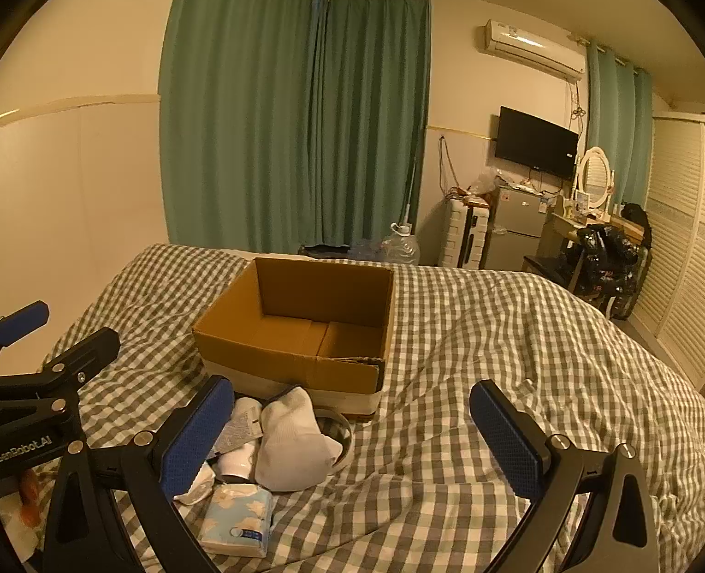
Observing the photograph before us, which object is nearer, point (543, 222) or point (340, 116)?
point (543, 222)

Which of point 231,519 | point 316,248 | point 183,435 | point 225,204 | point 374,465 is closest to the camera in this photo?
point 183,435

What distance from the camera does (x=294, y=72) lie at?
160.4 centimetres

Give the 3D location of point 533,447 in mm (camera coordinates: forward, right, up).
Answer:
(58, 51, -45)

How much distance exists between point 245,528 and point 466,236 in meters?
1.925

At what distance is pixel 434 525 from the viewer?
0.450 ft

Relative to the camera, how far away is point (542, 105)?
1553mm

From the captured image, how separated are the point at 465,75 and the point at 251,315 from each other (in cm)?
234.0

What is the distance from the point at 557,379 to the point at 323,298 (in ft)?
1.210

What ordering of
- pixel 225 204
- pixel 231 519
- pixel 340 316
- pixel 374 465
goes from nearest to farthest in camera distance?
pixel 231 519 < pixel 374 465 < pixel 340 316 < pixel 225 204

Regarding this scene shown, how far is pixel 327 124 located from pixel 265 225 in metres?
1.076

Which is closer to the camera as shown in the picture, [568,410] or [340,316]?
[568,410]

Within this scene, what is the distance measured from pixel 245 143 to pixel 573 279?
1.869m

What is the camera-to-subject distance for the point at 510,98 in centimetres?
162.0

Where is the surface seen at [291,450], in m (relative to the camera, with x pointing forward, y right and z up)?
(0.208, -0.052, -0.138)

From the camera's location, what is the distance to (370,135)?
2082 millimetres

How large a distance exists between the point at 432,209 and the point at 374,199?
48.1 centimetres

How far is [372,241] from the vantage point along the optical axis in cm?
218.1

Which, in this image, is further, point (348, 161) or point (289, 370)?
point (348, 161)

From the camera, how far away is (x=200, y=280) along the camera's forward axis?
0.534 metres

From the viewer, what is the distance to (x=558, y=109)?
151.5cm

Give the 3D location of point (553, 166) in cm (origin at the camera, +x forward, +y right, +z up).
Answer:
(170.1, 159.8, 97.2)

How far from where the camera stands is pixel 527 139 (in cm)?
167.7
